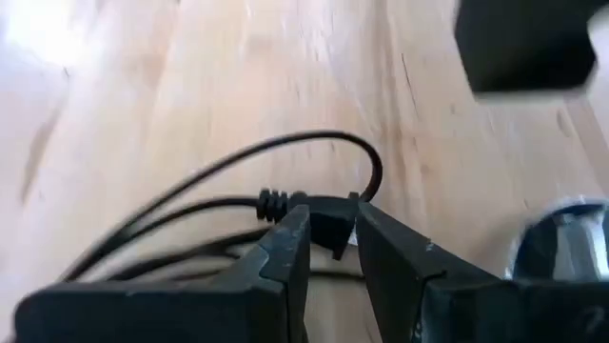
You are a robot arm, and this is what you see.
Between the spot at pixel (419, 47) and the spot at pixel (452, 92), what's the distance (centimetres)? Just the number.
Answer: 3.5
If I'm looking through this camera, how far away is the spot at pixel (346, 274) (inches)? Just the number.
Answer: 5.0
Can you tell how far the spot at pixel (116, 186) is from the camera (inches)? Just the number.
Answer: 5.5
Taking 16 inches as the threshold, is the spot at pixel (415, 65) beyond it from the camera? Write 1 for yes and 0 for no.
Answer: 0
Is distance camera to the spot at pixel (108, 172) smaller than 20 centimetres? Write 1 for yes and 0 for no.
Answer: 1
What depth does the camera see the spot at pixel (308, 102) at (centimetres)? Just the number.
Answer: 16.1
